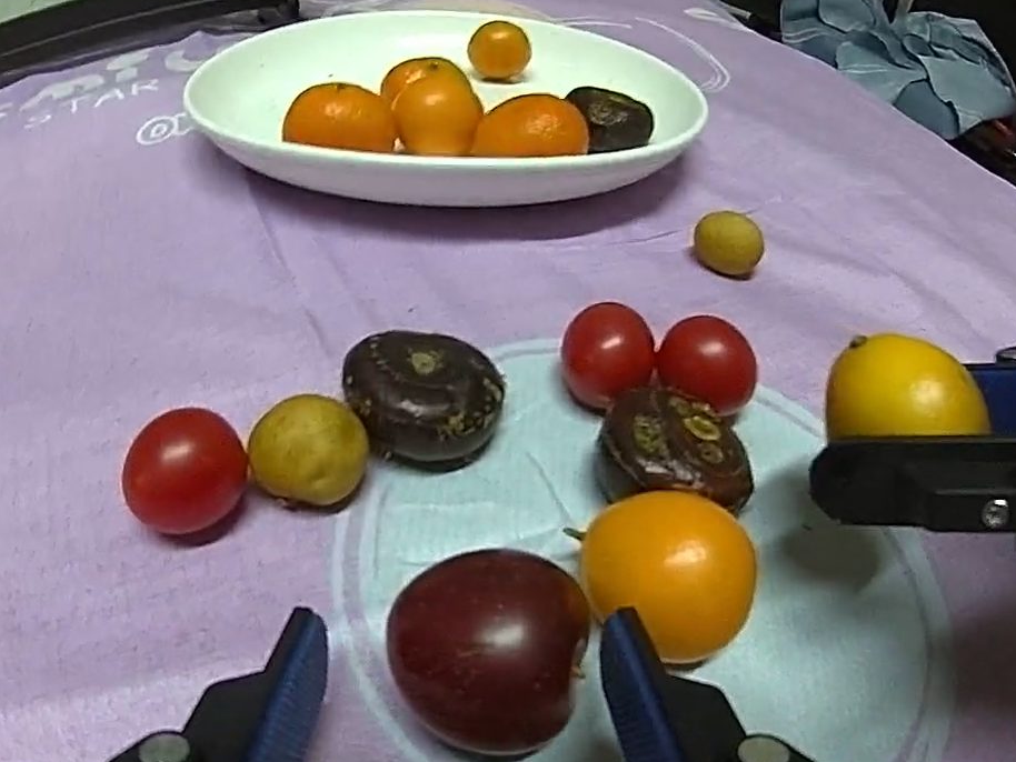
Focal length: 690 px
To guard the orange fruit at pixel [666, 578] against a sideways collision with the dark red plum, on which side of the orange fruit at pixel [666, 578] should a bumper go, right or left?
Left

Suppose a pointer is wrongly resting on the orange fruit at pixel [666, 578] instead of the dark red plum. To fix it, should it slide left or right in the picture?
Left

